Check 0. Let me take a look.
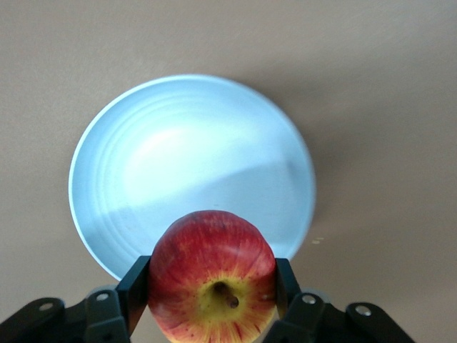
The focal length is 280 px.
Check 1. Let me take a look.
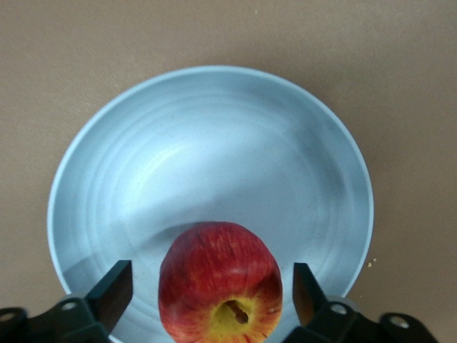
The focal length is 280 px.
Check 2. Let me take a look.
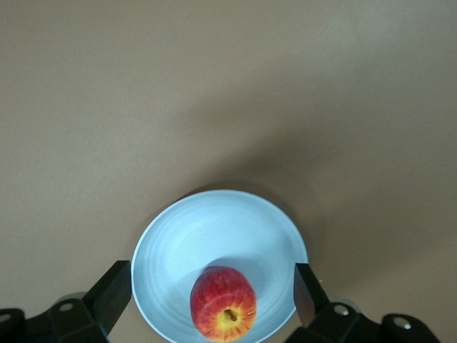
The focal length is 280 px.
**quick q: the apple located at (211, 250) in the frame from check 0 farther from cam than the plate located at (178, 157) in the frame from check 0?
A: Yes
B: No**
B

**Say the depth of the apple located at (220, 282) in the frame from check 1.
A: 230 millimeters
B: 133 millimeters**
B

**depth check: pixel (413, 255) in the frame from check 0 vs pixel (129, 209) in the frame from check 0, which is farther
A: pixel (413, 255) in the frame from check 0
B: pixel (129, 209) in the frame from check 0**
A

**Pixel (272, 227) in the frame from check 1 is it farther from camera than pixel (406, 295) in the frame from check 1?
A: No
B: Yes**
A

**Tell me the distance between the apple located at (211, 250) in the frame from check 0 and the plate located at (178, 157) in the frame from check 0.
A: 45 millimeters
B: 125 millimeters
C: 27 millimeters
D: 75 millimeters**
B

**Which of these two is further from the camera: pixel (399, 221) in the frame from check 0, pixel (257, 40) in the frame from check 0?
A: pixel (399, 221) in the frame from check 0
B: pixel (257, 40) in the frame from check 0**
A

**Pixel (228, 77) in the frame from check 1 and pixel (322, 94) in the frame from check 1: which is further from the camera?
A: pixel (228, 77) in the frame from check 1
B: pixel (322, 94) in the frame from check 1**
B

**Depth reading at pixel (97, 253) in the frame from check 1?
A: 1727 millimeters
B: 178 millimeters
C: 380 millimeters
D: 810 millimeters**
B

